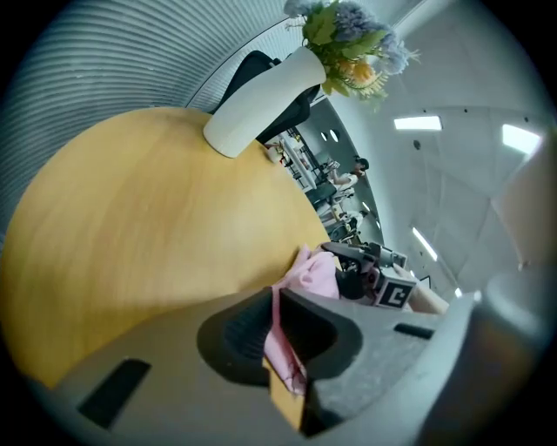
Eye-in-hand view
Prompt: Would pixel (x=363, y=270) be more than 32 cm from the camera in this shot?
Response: No.

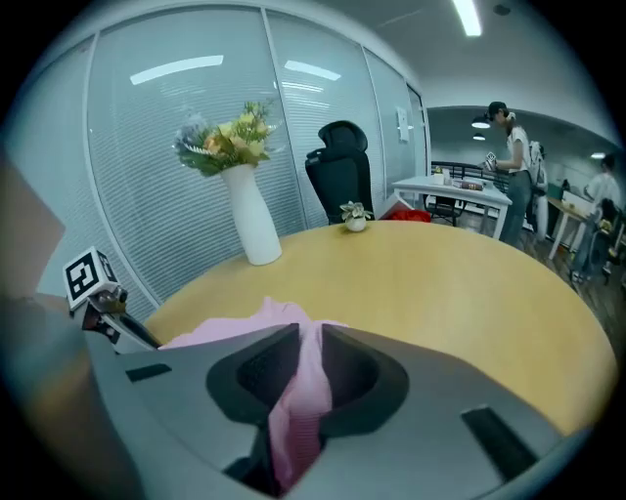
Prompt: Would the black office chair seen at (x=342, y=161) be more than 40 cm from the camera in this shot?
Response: Yes.

